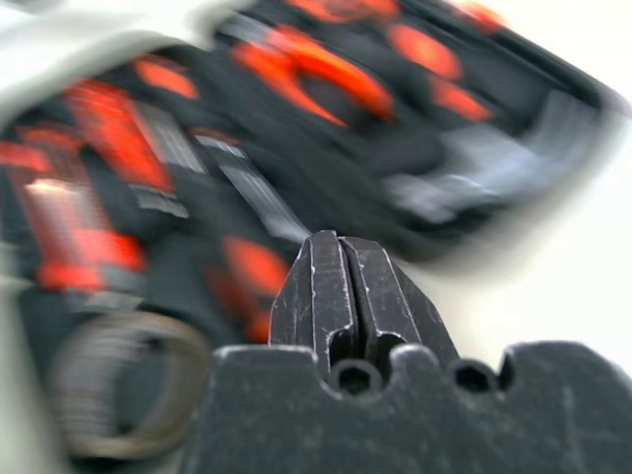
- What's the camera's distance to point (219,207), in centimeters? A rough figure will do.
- About 17 centimeters.
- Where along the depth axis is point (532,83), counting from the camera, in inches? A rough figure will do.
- Point (532,83) sits about 8 inches away.
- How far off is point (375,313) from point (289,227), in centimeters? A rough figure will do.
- It comes to 10 centimeters.
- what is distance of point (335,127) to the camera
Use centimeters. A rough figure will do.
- Looks like 19 centimeters.
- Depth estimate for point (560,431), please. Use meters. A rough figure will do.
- Its depth is about 0.04 meters.
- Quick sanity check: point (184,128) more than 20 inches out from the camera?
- No
